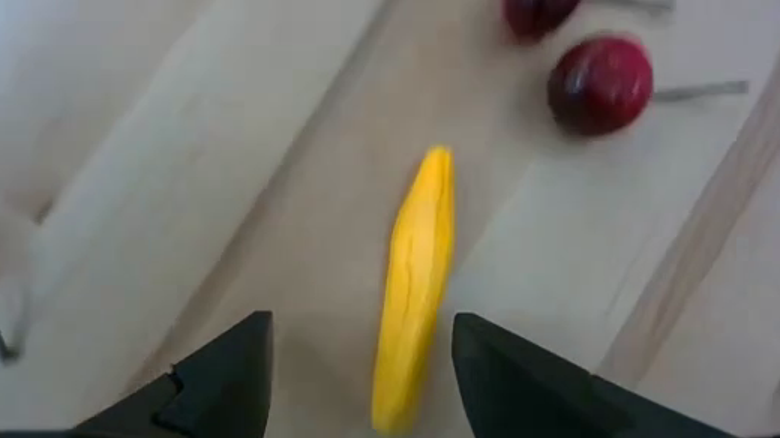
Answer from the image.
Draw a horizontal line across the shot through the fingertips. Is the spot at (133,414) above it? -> no
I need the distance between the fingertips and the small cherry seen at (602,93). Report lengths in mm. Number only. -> 77
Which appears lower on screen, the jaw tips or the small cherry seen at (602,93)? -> the jaw tips
